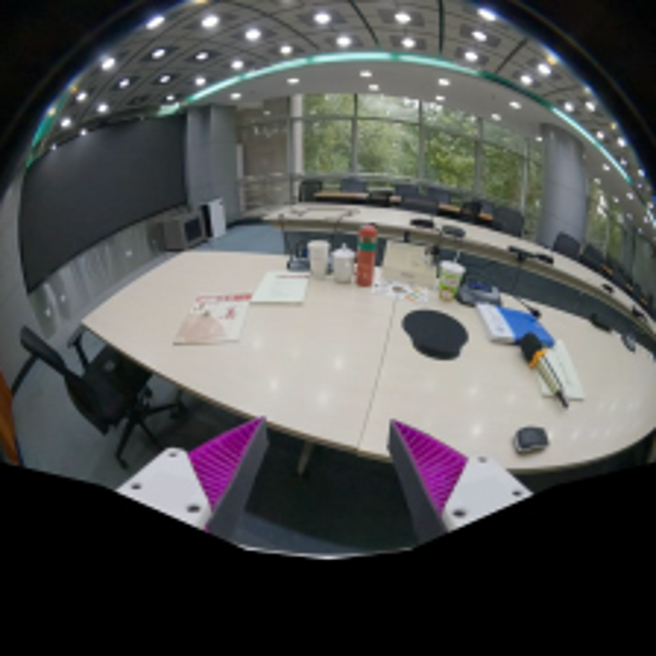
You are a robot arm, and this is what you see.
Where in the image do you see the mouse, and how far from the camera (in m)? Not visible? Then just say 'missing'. 531,440, 0.36 meters
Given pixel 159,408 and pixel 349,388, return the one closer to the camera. pixel 349,388
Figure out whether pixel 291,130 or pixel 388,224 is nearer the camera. pixel 388,224
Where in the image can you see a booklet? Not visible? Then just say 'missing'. 212,320
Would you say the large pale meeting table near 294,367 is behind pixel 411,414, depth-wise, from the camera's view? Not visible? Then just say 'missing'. yes
